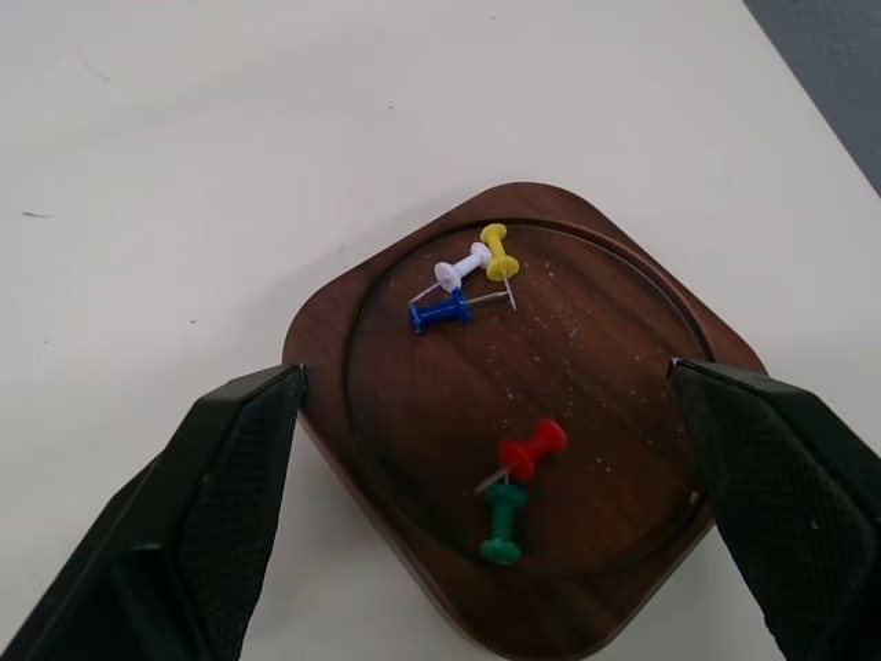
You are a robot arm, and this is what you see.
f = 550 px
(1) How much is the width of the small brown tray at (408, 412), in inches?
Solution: approx. 3.6 in
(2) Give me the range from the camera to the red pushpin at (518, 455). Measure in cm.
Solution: approx. 10.8 cm
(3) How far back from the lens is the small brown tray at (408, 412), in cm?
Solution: approx. 11.7 cm
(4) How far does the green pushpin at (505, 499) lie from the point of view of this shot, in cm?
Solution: approx. 10.4 cm
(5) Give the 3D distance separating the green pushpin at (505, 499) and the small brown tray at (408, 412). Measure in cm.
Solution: approx. 2.8 cm
